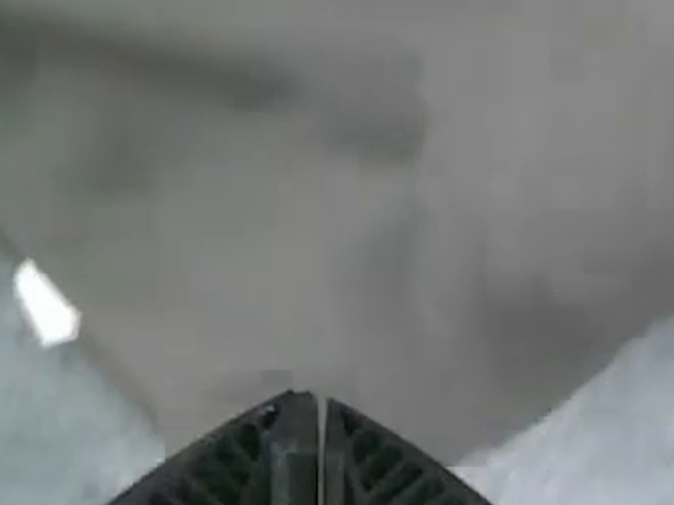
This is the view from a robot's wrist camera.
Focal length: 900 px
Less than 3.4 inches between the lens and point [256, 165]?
no
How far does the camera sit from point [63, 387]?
8.2 inches
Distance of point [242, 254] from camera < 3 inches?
no
